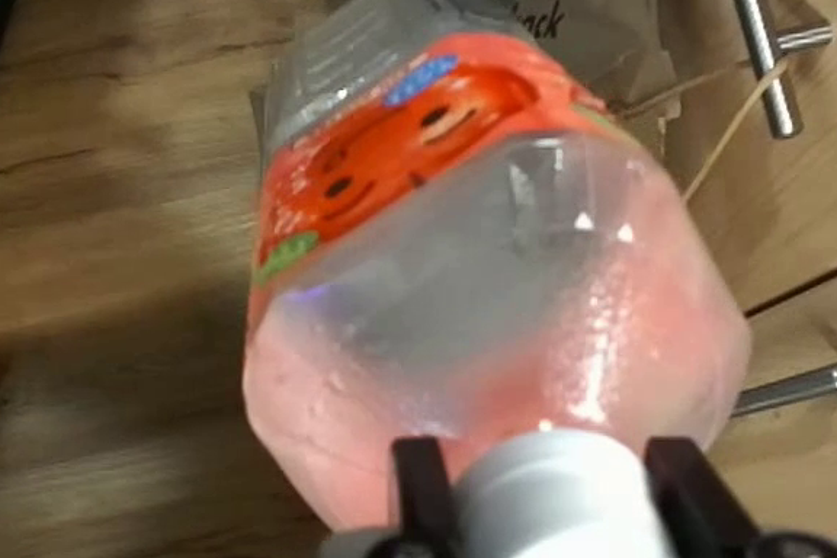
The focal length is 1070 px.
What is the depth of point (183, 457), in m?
1.028
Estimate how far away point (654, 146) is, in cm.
50.8
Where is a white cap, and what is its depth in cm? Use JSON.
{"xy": [568, 555], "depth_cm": 14.3}
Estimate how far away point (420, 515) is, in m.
0.141
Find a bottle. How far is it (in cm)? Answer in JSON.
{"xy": [491, 305], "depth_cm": 17.9}
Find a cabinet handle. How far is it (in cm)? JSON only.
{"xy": [769, 44], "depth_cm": 41.5}
